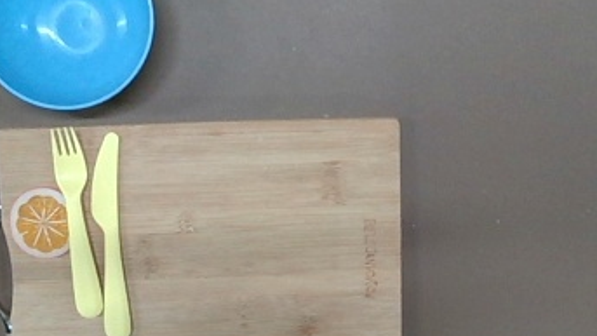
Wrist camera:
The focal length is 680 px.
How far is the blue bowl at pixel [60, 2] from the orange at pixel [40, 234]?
18.6 cm

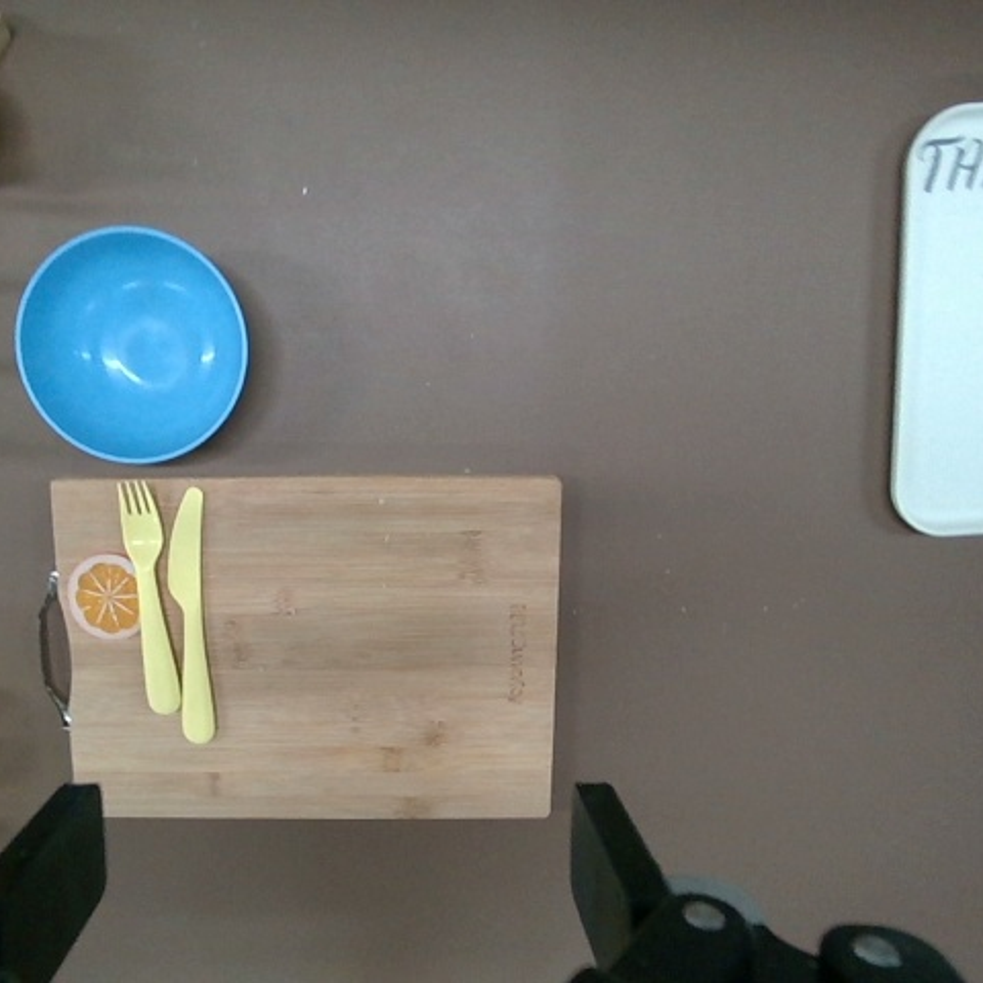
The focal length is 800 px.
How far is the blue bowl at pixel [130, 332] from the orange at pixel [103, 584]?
16.3 cm

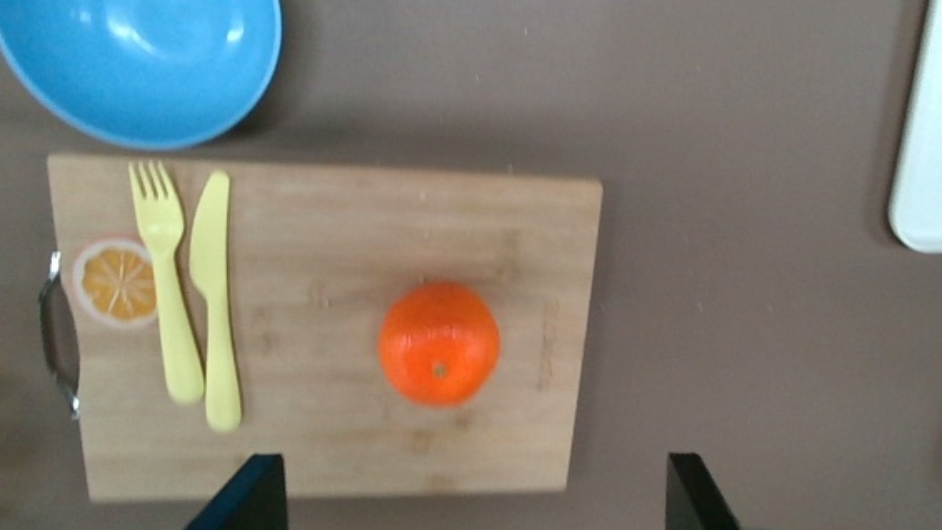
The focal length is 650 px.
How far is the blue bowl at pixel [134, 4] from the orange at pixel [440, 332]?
24.6 cm

